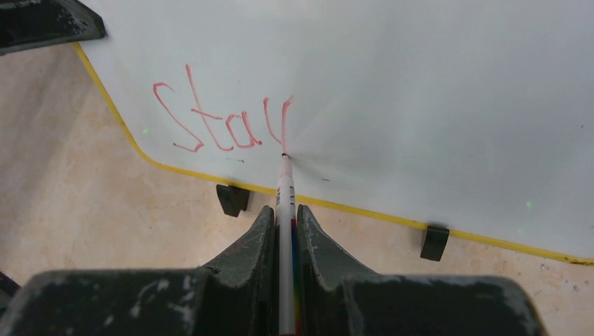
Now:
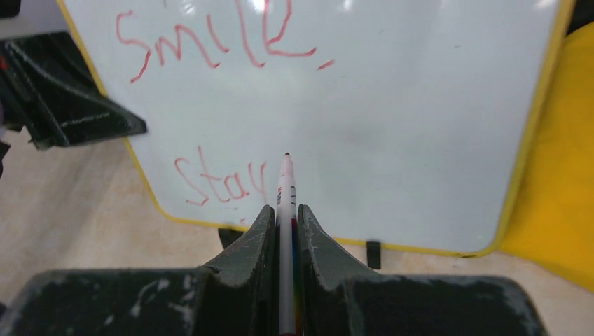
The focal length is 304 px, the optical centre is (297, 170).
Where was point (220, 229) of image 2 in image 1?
[219, 186]
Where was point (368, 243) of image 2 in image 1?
[429, 227]
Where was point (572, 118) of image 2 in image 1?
out of view
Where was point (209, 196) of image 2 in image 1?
[205, 141]
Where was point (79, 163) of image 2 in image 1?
[42, 79]
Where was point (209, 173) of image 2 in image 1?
[203, 109]
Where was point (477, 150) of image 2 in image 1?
out of view
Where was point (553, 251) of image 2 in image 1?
out of view
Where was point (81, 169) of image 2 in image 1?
[45, 87]
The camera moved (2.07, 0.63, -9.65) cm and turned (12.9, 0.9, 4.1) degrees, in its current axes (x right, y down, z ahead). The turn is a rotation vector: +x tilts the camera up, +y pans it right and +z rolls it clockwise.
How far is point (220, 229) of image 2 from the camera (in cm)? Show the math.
In image 1: (219, 186)
Lens distortion: small
With the camera's turn undone = (219, 186) rotated by (-12.9, -0.9, -4.1) degrees = (215, 263)
Parallax in y = 263 − 229 = 34 px
Pixels from centre = 263 − 170 = 93 px
Depth = (focal length × move down − pixels from centre × move ahead) ÷ parallax = (304 × 0.63 − 93 × (-9.65)) ÷ 34 = (191.52 − (-897.45)) ÷ 34 = 1088.97 ÷ 34 = 32.0 cm
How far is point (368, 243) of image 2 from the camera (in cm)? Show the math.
In image 1: (429, 227)
Lens distortion: small
With the camera's turn undone = (429, 227) rotated by (-12.9, -0.9, -4.1) degrees = (439, 291)
Parallax in x = 439 − 368 = 71 px
Pixels from centre = 439 − 297 = 142 px
Depth = (focal length × move right − pixels from centre × move ahead) ÷ parallax = (304 × 2.07 − 142 × (-9.65)) ÷ 71 = (629.28 − (-1370.3)) ÷ 71 = 1999.58 ÷ 71 = 28.2 cm
